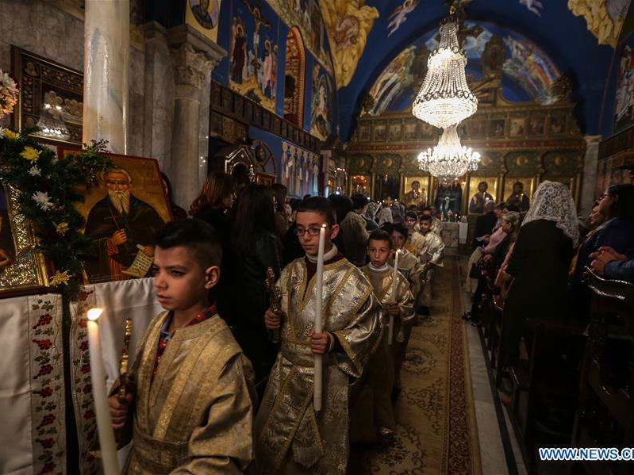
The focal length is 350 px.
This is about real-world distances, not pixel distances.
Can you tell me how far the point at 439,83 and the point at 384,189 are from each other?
7.94 m

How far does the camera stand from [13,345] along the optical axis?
1.57m

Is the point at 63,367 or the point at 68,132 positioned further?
the point at 68,132

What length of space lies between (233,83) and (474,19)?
1261 cm

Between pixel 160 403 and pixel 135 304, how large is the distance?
1.08 metres

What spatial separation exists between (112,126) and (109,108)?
0.16 metres

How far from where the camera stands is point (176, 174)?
20.5 feet

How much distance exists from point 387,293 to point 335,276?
1.07 meters

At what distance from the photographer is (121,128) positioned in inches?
112

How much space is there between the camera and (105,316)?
195cm

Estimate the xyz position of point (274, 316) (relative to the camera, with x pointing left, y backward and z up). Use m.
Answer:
(0.22, -1.79, -0.41)

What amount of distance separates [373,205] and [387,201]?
6354 millimetres

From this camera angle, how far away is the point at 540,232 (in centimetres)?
294

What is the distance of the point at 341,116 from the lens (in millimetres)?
16571

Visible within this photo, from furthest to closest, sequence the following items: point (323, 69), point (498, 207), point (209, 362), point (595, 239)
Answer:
point (323, 69)
point (498, 207)
point (595, 239)
point (209, 362)

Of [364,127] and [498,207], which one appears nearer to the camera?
[498,207]

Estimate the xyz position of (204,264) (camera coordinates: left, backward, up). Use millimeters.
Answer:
(408, -1243, -97)

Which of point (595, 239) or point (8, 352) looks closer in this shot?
point (8, 352)

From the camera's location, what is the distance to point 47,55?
4223mm

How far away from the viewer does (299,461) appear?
1.78 meters

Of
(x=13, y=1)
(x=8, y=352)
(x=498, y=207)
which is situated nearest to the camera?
(x=8, y=352)

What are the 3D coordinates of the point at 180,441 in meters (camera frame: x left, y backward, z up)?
(0.45, -1.14, -0.67)

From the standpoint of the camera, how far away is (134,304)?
2.10 meters
